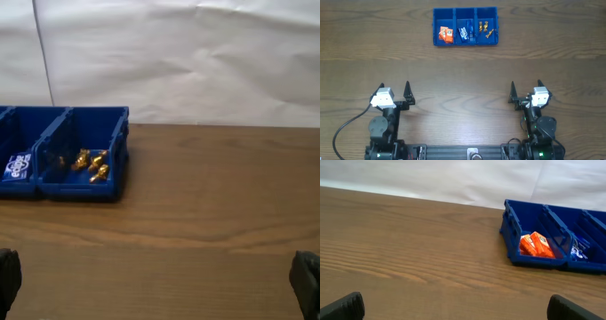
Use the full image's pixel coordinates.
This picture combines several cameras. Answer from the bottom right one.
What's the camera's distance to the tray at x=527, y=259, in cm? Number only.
37.0
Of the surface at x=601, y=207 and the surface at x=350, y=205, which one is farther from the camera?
surface at x=601, y=207
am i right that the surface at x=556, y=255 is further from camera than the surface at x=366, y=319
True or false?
True.
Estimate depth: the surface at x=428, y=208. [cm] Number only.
55.9
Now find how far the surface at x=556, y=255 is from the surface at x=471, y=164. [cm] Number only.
33.3
